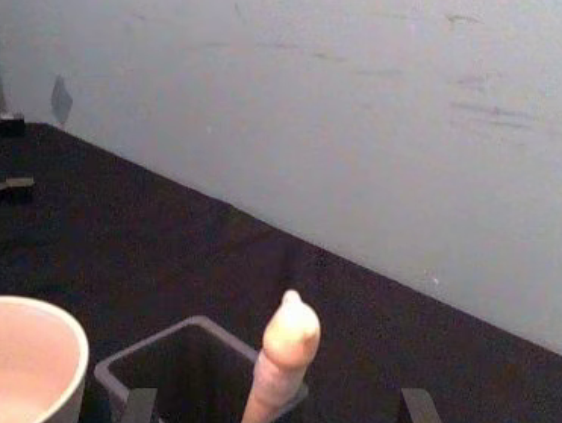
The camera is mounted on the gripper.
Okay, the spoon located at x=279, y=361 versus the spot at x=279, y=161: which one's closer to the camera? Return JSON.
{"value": "spoon located at x=279, y=361"}
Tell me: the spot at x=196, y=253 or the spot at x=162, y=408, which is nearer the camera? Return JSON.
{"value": "spot at x=162, y=408"}
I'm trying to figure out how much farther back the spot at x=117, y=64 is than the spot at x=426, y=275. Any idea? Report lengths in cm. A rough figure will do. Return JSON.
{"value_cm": 23}
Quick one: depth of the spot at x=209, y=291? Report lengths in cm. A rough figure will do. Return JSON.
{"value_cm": 49}
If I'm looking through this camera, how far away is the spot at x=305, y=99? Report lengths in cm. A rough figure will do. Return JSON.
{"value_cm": 54}
